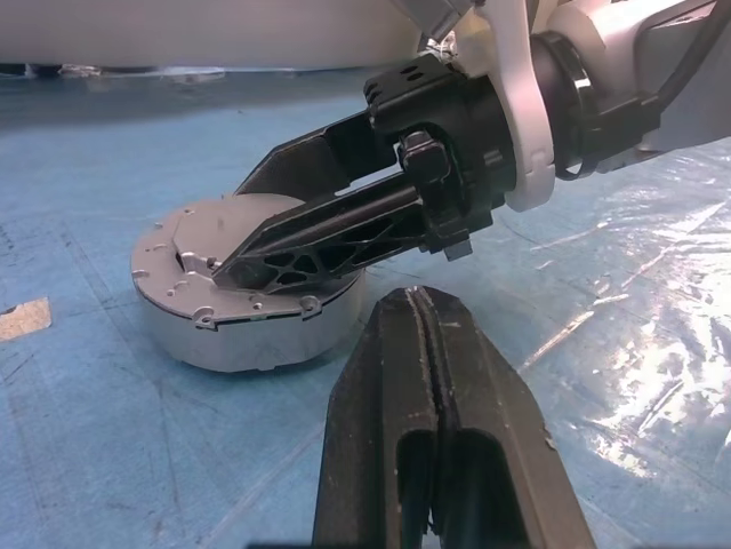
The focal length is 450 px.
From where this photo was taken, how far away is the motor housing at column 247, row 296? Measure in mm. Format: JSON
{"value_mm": 155}
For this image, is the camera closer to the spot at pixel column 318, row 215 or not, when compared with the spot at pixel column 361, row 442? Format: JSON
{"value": false}
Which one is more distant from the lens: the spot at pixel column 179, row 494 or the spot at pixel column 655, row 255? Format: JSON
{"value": "spot at pixel column 655, row 255"}
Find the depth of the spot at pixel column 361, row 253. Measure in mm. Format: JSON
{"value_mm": 147}
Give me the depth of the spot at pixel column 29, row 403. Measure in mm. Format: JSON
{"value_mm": 151}
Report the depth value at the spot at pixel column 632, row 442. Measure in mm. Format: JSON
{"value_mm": 164}
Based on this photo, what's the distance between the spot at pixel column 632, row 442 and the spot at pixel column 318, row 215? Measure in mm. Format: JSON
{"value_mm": 140}
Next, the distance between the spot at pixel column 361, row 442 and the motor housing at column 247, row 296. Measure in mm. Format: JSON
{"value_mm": 104}
